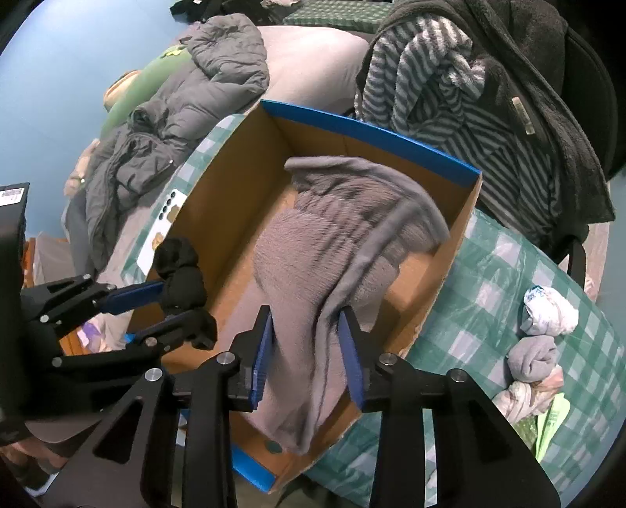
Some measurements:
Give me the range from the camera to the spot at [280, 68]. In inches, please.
~29.4 inches.
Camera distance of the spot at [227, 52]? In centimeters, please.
~69.9 centimeters.
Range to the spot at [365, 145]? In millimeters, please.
~194 millimeters.
